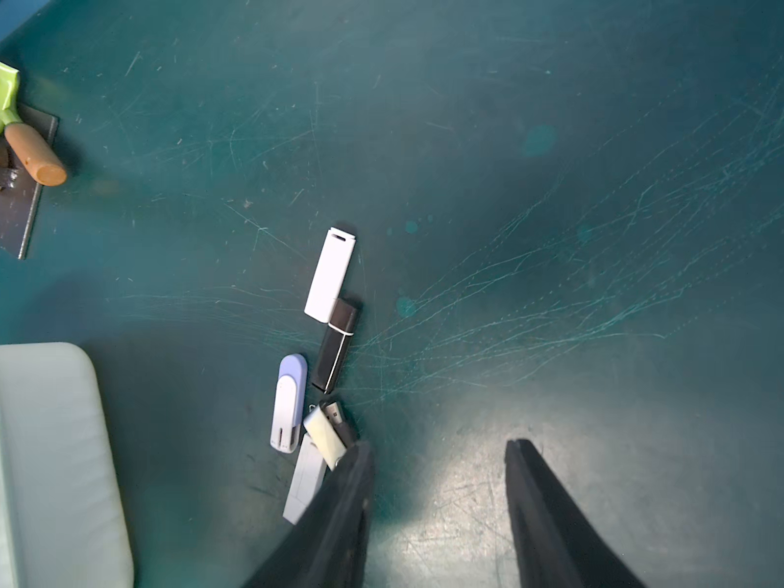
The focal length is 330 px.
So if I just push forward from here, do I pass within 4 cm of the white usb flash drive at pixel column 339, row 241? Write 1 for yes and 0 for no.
0

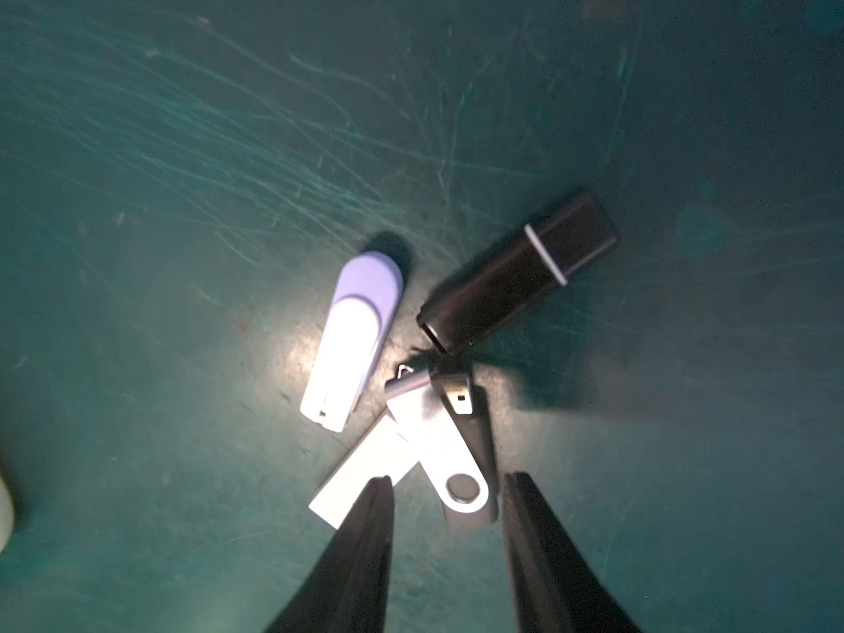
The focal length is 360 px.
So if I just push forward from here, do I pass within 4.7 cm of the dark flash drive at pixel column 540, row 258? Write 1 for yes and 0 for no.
0

